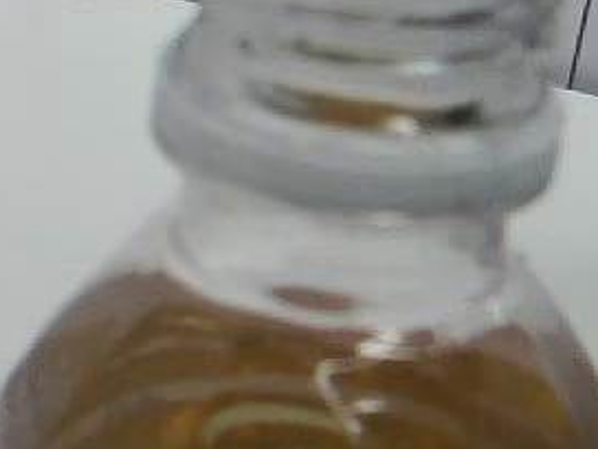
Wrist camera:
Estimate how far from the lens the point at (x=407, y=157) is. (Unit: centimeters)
~50.3 cm
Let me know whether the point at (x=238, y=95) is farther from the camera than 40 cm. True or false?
true
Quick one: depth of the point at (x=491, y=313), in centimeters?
~40.1 cm
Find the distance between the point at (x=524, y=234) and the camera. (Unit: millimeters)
~453 mm
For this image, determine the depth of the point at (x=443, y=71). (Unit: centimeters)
~59.2 cm
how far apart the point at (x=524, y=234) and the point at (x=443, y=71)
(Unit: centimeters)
~16.5 cm
